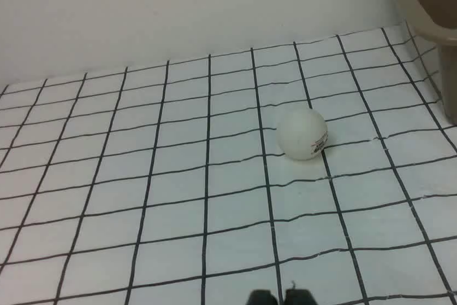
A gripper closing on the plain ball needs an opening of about 3.9 cm.
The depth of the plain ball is 36.6 cm.
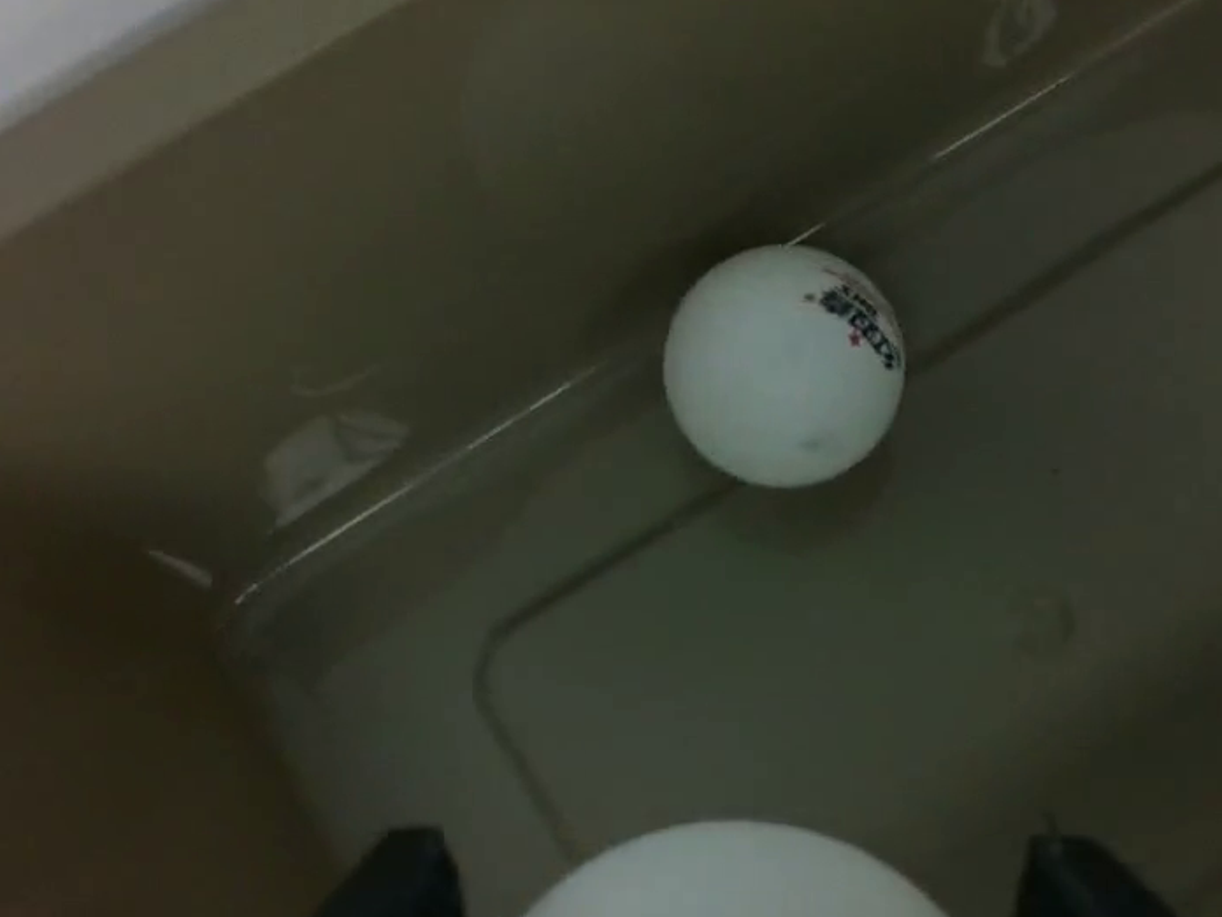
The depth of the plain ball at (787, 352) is 25.2 cm.
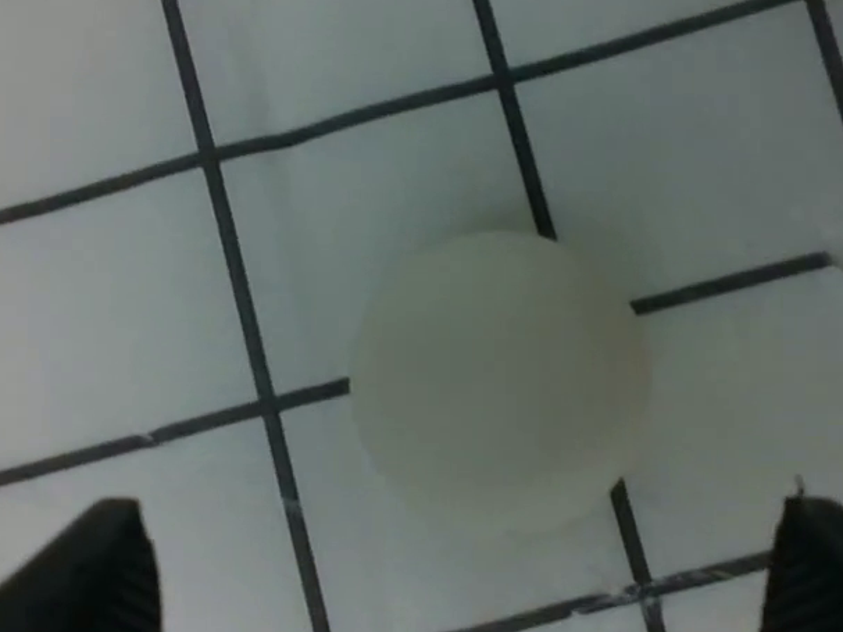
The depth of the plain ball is 17.4 cm.
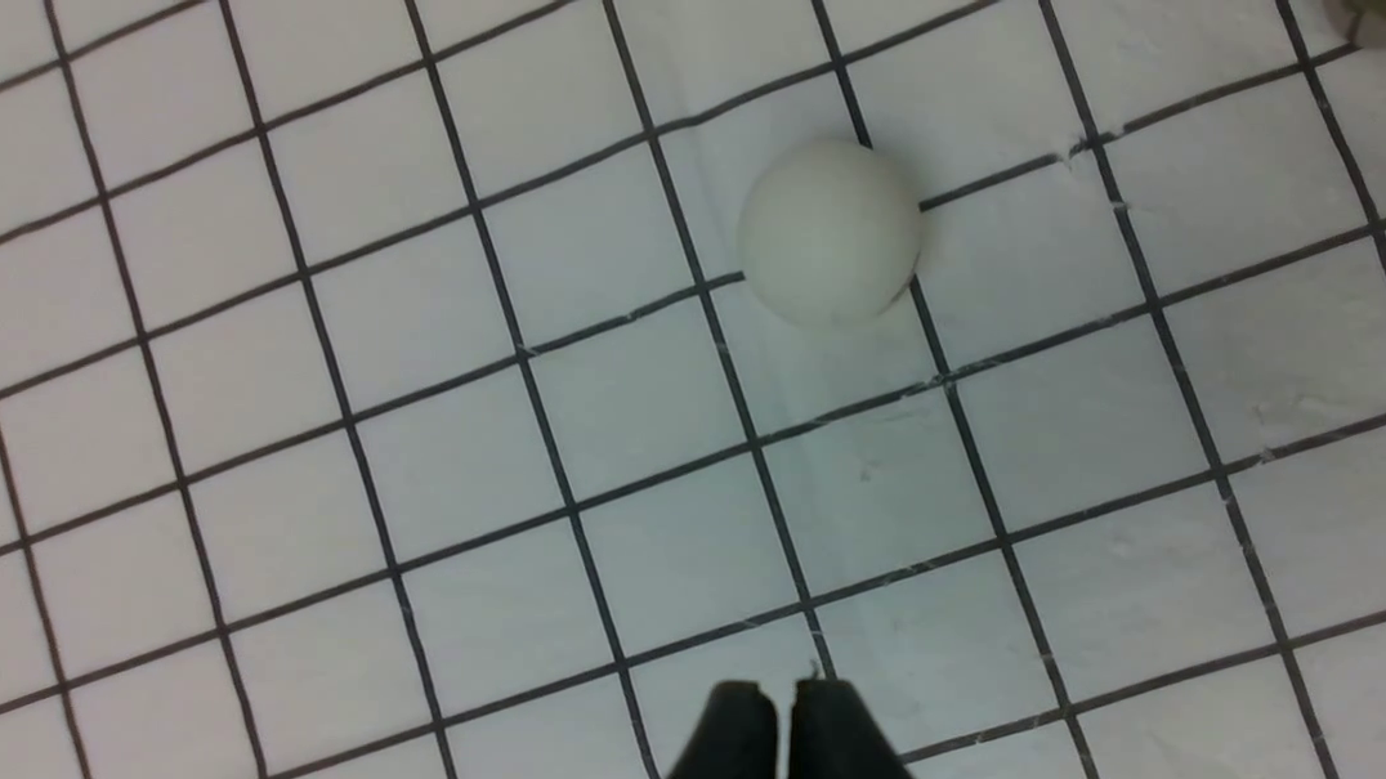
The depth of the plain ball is 24.5 cm.
